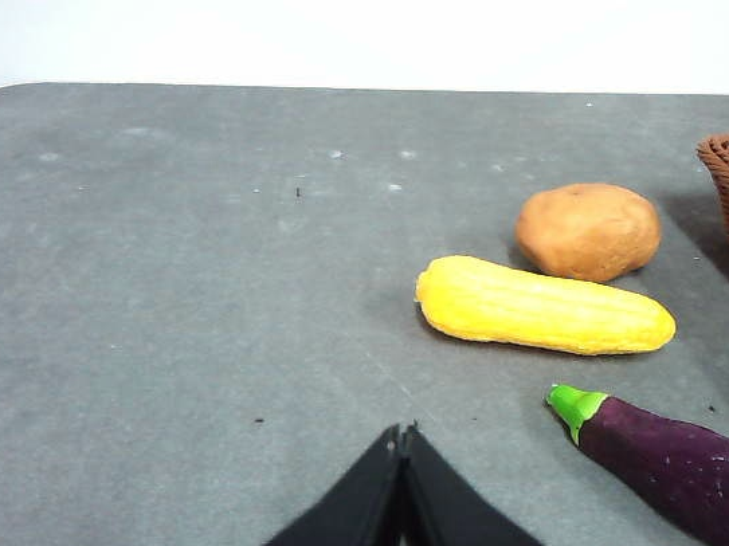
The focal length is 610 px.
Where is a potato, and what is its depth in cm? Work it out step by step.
Position in the image: (580, 231)
Endpoints: (516, 232), (659, 232)
Apparent size = 659 - 516 = 143 px
True size ~ 8.5 cm
Depth = focal length * true size / apparent size = 610 * 8.5 / 143 = 36.3 cm
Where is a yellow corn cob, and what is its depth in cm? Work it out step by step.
Position in the image: (481, 301)
Endpoints: (416, 287), (669, 340)
Apparent size = sqrt((669 - 416)**2 + (340 - 287)**2) = 258 px
True size ~ 13.3 cm
Depth = focal length * true size / apparent size = 610 * 13.3 / 258 = 31.4 cm
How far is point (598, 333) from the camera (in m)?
0.305
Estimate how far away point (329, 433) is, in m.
0.274
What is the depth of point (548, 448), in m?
0.274
